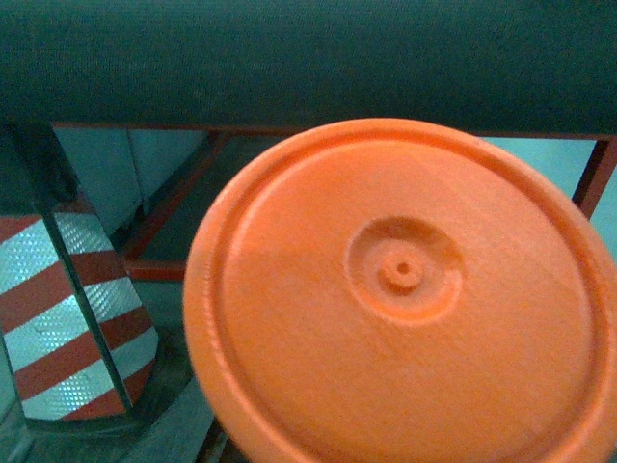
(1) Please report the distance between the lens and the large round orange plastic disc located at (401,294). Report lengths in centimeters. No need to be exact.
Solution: 7
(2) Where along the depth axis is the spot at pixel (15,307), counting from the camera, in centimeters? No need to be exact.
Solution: 64
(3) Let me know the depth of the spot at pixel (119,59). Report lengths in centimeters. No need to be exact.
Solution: 22
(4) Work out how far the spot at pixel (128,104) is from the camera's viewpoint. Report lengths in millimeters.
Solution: 245
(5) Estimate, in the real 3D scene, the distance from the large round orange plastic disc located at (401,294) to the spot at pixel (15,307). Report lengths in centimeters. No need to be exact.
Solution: 77
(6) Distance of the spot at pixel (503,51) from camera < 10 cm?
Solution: no
